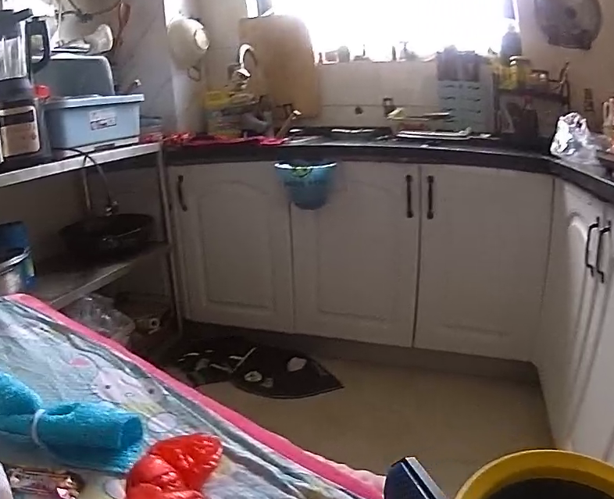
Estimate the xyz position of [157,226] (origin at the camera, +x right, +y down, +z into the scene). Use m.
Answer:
(-0.520, -0.086, 1.631)

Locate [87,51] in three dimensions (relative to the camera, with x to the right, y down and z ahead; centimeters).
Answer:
(-70.3, -71.3, 143.3)

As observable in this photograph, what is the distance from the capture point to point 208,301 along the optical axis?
170.1 cm

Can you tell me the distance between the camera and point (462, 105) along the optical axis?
176.1 cm

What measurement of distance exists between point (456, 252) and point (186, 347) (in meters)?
0.990

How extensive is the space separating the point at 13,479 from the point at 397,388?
132.1cm

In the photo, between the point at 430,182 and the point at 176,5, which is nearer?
the point at 430,182

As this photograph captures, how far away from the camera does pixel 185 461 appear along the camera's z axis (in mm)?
288

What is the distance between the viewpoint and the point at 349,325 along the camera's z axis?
1.576m

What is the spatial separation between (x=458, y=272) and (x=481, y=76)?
851mm

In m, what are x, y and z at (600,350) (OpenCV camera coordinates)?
(0.614, 0.168, 0.836)

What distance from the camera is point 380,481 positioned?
0.337 m

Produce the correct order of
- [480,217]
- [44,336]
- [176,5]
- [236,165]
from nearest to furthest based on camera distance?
[44,336], [480,217], [236,165], [176,5]

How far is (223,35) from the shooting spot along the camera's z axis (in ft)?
6.407

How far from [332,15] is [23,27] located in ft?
4.249

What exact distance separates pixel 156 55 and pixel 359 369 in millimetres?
1425

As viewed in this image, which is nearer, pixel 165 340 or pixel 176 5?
pixel 165 340

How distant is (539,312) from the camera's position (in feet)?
4.490

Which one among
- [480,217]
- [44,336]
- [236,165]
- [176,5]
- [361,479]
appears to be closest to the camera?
[361,479]

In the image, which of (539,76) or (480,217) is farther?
(539,76)

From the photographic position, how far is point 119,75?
1.810m

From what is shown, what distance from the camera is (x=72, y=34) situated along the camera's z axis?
156.8 centimetres

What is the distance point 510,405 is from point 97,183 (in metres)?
1.628
